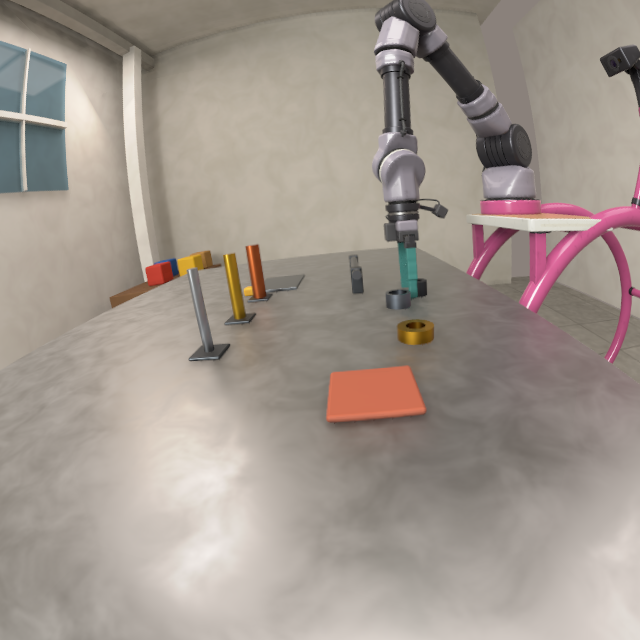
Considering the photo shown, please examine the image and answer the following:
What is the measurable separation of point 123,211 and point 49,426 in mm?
4134

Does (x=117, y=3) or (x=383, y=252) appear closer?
(x=383, y=252)

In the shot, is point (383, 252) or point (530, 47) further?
point (530, 47)

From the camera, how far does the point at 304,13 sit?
9.704ft

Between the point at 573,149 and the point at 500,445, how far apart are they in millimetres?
4444

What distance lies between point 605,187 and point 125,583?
4.234 meters

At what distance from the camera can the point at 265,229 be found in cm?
394.3

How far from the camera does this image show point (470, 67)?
305.2 centimetres

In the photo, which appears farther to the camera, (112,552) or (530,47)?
(530,47)

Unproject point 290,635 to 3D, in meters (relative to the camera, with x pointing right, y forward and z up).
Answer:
(-0.014, 0.108, -0.152)

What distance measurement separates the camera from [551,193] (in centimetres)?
353.1

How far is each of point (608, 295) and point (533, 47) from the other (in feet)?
11.291

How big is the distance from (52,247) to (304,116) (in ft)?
10.251

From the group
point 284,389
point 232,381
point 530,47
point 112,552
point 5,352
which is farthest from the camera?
point 530,47

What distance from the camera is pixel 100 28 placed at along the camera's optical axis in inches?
80.34

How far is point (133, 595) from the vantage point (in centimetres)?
12.2

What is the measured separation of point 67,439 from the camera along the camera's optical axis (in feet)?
0.896

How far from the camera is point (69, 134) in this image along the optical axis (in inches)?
94.38

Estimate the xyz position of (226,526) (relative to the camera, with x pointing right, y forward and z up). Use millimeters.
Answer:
(-61, 181, -134)

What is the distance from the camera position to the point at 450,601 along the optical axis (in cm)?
11.4

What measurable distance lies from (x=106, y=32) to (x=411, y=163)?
421.8 centimetres

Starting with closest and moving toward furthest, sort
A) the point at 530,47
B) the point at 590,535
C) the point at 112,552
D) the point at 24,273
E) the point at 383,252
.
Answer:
the point at 590,535 → the point at 112,552 → the point at 383,252 → the point at 24,273 → the point at 530,47

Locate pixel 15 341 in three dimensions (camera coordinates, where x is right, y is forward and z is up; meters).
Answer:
(-2.496, 1.906, -0.176)
